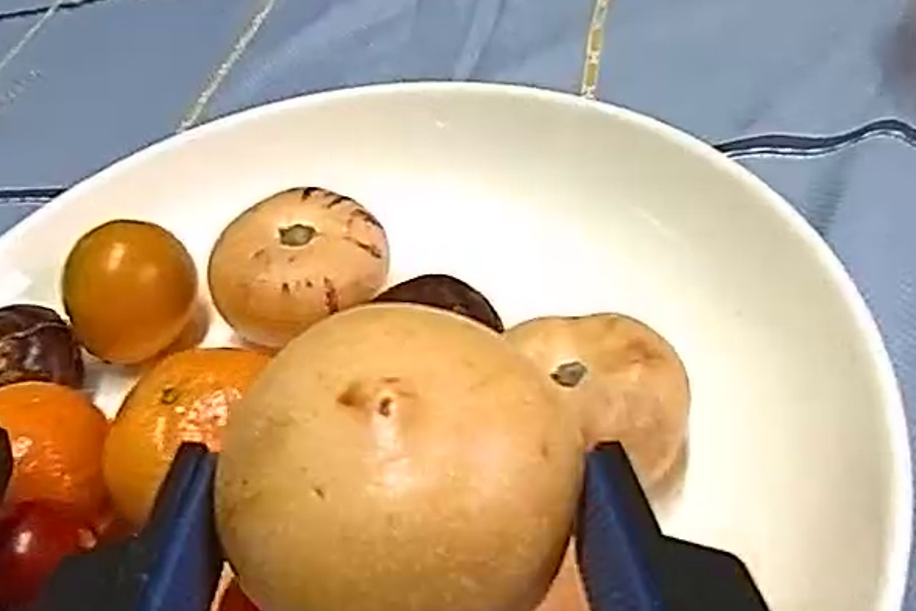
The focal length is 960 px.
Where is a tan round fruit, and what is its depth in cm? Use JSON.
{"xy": [398, 482], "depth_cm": 9.9}
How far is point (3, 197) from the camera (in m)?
0.37
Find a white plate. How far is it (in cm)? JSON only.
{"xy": [553, 200], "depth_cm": 25.3}
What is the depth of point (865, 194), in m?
0.25
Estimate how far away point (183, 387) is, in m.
0.19
